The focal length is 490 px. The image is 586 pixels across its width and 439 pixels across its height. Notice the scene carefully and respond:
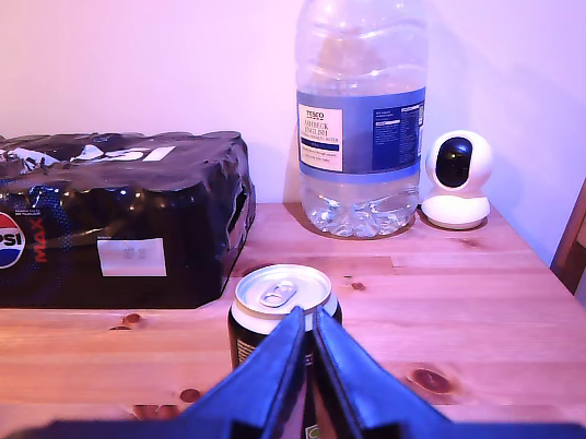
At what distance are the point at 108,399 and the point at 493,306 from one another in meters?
0.332

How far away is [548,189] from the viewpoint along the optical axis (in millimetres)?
679

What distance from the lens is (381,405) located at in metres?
0.082

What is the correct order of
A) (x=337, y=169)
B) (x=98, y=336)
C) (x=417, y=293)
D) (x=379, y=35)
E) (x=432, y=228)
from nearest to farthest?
(x=98, y=336), (x=417, y=293), (x=379, y=35), (x=337, y=169), (x=432, y=228)

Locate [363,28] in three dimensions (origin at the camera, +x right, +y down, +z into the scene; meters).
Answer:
(0.074, -0.199, 0.515)

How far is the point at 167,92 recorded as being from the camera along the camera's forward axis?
682mm

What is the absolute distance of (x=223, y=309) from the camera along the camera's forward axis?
0.466m

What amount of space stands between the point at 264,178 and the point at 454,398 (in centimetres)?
44.3

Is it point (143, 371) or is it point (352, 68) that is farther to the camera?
point (352, 68)

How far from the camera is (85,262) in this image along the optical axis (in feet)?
1.509

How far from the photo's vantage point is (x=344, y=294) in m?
0.481

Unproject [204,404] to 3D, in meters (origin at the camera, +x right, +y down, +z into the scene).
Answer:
(-0.015, 0.031, 0.084)

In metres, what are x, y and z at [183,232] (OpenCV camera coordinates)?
(-0.099, 0.011, 0.446)

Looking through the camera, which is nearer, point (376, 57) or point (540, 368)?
point (540, 368)

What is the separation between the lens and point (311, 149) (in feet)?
1.886

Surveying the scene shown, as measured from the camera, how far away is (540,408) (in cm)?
33.2

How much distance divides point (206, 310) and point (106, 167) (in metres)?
0.181

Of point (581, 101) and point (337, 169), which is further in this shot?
point (581, 101)

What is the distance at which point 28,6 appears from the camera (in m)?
0.657

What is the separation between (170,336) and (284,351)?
1.151ft

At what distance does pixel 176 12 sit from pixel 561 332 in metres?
0.568

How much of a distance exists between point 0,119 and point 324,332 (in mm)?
761

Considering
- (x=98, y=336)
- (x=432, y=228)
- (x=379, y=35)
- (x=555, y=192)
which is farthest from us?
(x=555, y=192)
